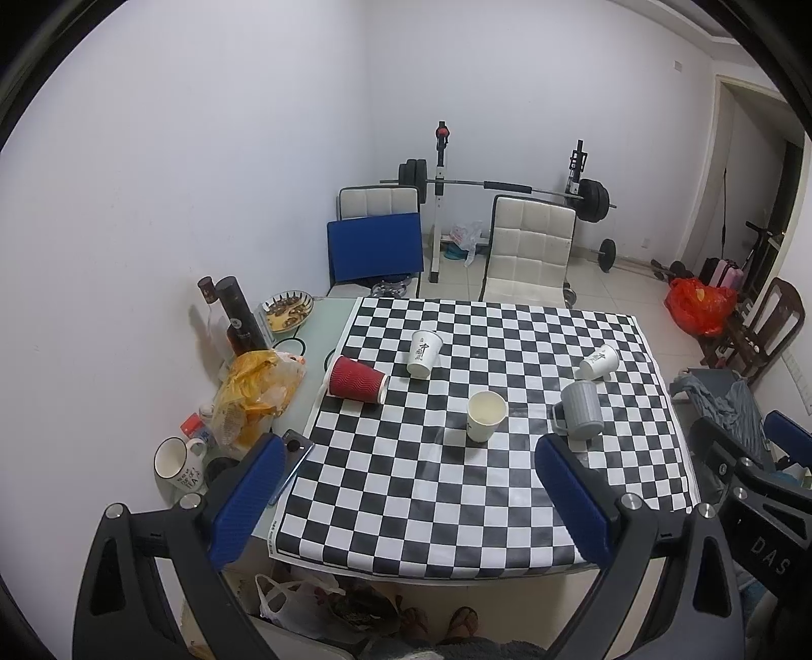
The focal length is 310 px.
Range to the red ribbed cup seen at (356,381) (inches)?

The camera is 24.5 in from the red ribbed cup seen at (356,381).

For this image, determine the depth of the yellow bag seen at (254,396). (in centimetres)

Looks like 46.1 cm.

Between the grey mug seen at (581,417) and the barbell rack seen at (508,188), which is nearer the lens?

the grey mug

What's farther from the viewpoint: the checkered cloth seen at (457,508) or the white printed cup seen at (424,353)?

The white printed cup is the more distant one.

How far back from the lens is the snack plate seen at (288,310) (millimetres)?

Approximately 875 mm.

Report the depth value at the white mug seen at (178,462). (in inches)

18.8 in.

